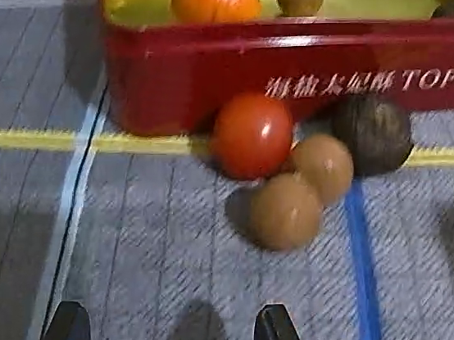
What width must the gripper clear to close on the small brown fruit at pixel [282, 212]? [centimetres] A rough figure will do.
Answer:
about 2 centimetres
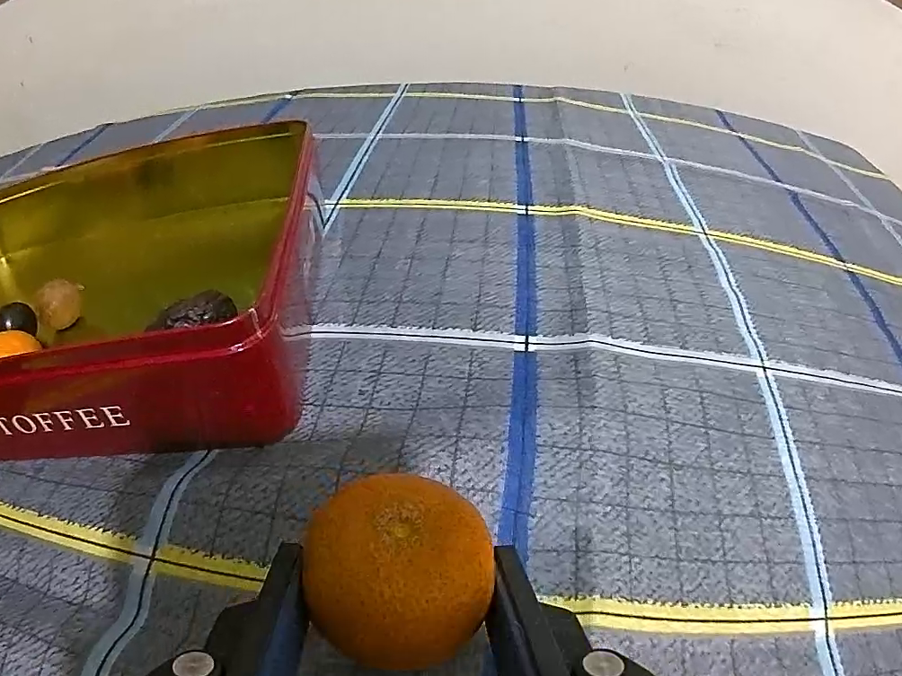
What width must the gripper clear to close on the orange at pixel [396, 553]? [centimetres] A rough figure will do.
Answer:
about 4 centimetres
